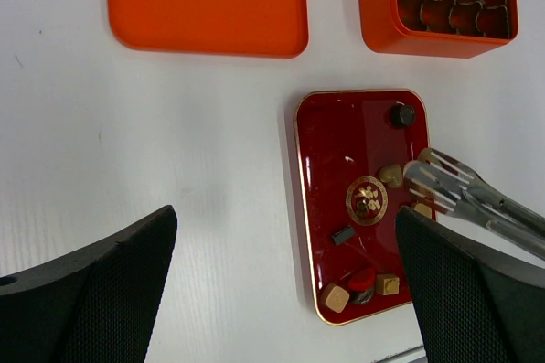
the tray located at (348, 140) side relative to gripper (left/right): right
the brown block located at (387, 282) L-R distance from jaws: 10.7 cm to the right
fingers to the brown block located at (387, 282) forward along the gripper's pointing direction: 7.6 cm
tool tip to the tray located at (348, 140) along axis: 19.5 cm
